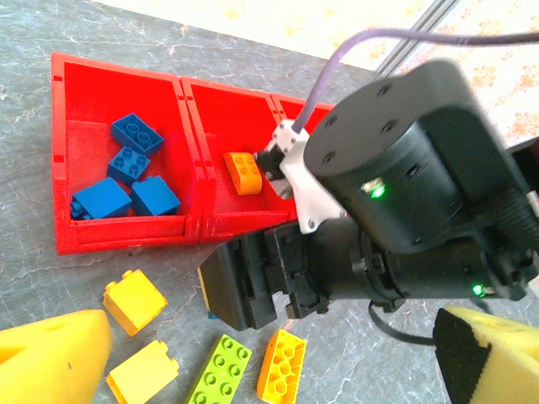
[request] Quick check: is the long green brick located at (219, 370) within 0.1m of the fingertips on the gripper, as the crow flies?
[reply] No
[request] Looking at this photo, which direction (right or left) should the gripper shift to avoid the orange eight-stud brick located at (282, 364)?
[reply] Left
[request] Determine whether a 0.1m forward translation of the gripper moves the fingertips beyond the point level with the orange eight-stud brick located at (282, 364).
[reply] No
